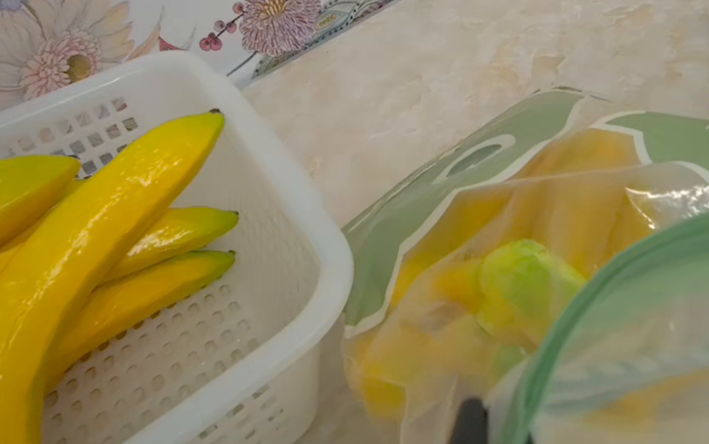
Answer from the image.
Q1. Tell me the distance between the camera and the spot at pixel (503, 58). Report lengths in centimetres. Just the number.
A1. 49.7

Q2. What's the z-distance of the spot at pixel (180, 239) from the camera? Report lengths in centimetres. Just the number.
A2. 33.7

Q3. Give me the depth of the spot at pixel (296, 34). Report lengths in centimetres. Just the number.
A3. 61.1

Q4. From where this photo was taken, how far away is the spot at pixel (366, 435)? Report lengths in centimetres. Just the number.
A4. 31.3

Q5. Estimate the distance from the camera to the spot at pixel (514, 44). Report lengths in centimetres. Just the number.
A5. 50.7

